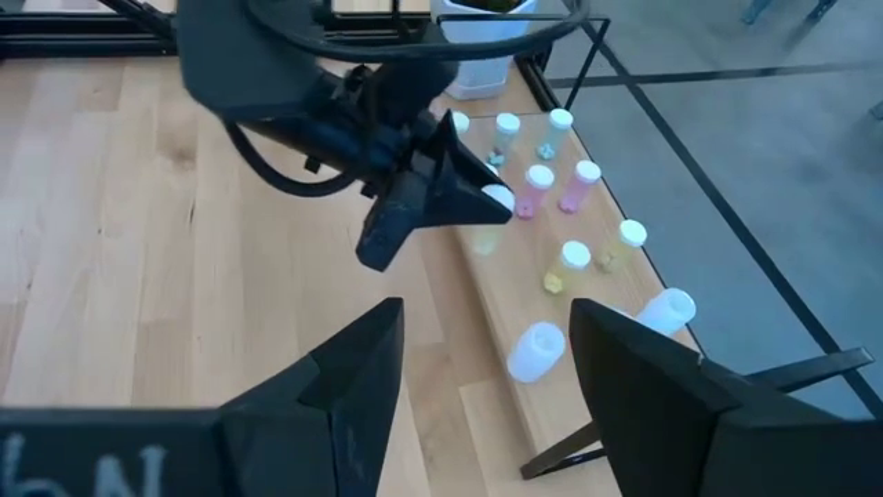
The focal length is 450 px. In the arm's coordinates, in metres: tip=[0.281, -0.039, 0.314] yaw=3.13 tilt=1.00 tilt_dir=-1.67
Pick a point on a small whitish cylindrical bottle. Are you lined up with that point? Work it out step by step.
Small whitish cylindrical bottle: pixel (574, 257)
Going straight down, the gripper lands at: (403, 495)
Error right in the image ≈ 0.138 m
Error up in the image ≈ 0.177 m
Image right, in the arm's axes = (cos(yaw), sin(yaw)) = (cos(3.13), sin(3.13)) = (-1.000, 0.012)
Image up, in the arm's axes = (-sin(yaw), cos(yaw)) = (-0.012, -1.000)
Move = error right × image right + error up × image up = 0.138 × (-1.000, 0.012) + 0.177 × (-0.012, -1.000) = (-0.140, -0.175) m
Goal = tip + move = (0.281, -0.039) + (-0.140, -0.175) = (0.141, -0.214) m
Distance to move = √((-0.140)² + (-0.175)²) = 0.224 m
Lined up (within 0.02 m)? 0.224 ≥ 0.02, so no
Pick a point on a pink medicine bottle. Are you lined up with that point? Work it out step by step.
Pink medicine bottle: pixel (587, 171)
Going straight down, the gripper lands at: (403, 495)
Error right in the image ≈ 0.171 m
Error up in the image ≈ 0.285 m
Image right, in the arm's axes = (cos(yaw), sin(yaw)) = (cos(3.13), sin(3.13)) = (-1.000, 0.012)
Image up, in the arm's axes = (-sin(yaw), cos(yaw)) = (-0.012, -1.000)
Move = error right × image right + error up × image up = 0.171 × (-1.000, 0.012) + 0.285 × (-0.012, -1.000) = (-0.174, -0.283) m
Goal = tip + move = (0.281, -0.039) + (-0.174, -0.283) = (0.107, -0.322) m
Distance to move = √((-0.174)² + (-0.283)²) = 0.332 m
Lined up (within 0.02 m)? 0.332 ≥ 0.02, so no
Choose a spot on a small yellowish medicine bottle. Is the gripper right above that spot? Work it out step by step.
Small yellowish medicine bottle: pixel (617, 250)
Going straight down, the gripper lands at: (403, 495)
Error right in the image ≈ 0.199 m
Error up in the image ≈ 0.207 m
Image right, in the arm's axes = (cos(yaw), sin(yaw)) = (cos(3.13), sin(3.13)) = (-1.000, 0.012)
Image up, in the arm's axes = (-sin(yaw), cos(yaw)) = (-0.012, -1.000)
Move = error right × image right + error up × image up = 0.199 × (-1.000, 0.012) + 0.207 × (-0.012, -1.000) = (-0.201, -0.205) m
Goal = tip + move = (0.281, -0.039) + (-0.201, -0.205) = (0.080, -0.244) m
Distance to move = √((-0.201)² + (-0.205)²) = 0.287 m
Lined up (within 0.02 m)? 0.287 ≥ 0.02, so no
